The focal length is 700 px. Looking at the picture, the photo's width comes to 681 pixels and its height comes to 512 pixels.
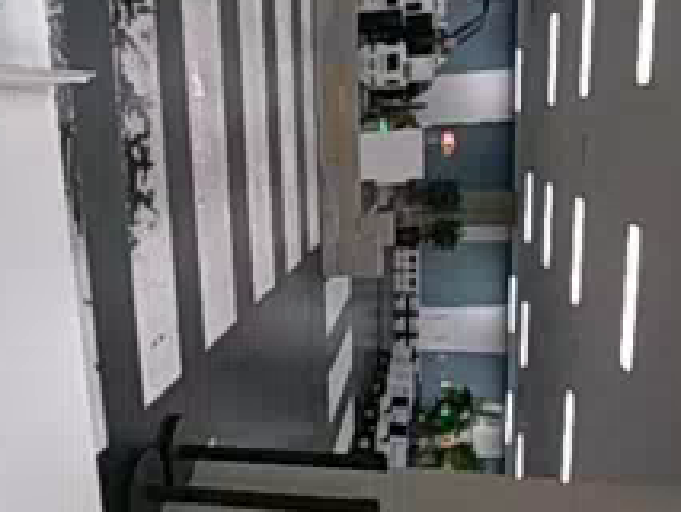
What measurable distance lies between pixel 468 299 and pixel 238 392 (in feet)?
35.581

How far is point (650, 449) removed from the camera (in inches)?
224.57

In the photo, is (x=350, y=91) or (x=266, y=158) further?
(x=350, y=91)

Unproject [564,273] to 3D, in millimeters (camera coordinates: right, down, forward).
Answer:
(2791, 241, 9424)

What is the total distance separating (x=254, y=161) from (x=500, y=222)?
10.495 metres

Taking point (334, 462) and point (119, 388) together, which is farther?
point (334, 462)

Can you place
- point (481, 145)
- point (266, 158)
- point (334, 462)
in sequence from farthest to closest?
point (481, 145) > point (266, 158) > point (334, 462)

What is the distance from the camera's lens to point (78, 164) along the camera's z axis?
6.845 feet

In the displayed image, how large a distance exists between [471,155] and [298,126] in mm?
8972

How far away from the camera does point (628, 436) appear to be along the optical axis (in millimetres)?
6294

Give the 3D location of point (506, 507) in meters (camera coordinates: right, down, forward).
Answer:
(0.644, 0.996, 2.831)

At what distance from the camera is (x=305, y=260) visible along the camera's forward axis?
19.298 ft

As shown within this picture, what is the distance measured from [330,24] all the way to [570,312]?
4.670 meters

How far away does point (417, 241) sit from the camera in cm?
1435.2

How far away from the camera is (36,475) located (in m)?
0.550

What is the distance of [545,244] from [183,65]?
8.680m

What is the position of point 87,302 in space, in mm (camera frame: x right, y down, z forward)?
(-811, 148, 2132)

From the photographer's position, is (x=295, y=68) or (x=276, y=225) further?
(x=295, y=68)

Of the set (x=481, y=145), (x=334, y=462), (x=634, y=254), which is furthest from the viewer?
(x=481, y=145)

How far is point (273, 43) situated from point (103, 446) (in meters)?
3.301

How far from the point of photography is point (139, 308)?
2.528 m

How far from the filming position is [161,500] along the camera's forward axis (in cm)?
249.4

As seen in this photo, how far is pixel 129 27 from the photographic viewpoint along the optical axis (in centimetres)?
247.7
